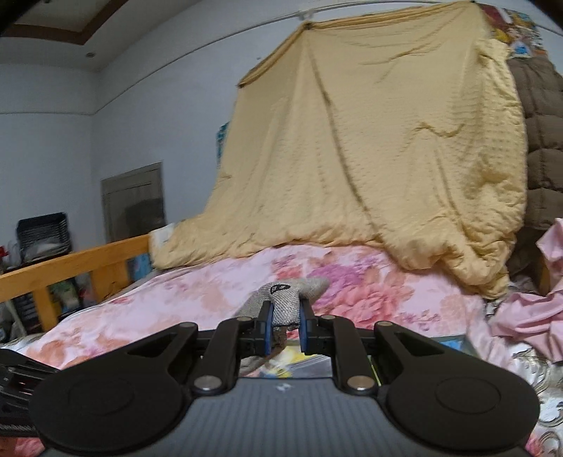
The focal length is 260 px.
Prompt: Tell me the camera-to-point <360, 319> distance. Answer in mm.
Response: Somewhere near 513 millimetres.

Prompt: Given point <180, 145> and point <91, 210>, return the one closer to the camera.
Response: Point <180, 145>.

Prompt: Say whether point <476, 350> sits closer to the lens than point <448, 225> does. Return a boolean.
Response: true

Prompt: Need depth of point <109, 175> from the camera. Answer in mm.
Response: It's roughly 1807 millimetres from the lens.

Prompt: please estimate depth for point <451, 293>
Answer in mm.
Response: 495 millimetres, roughly.

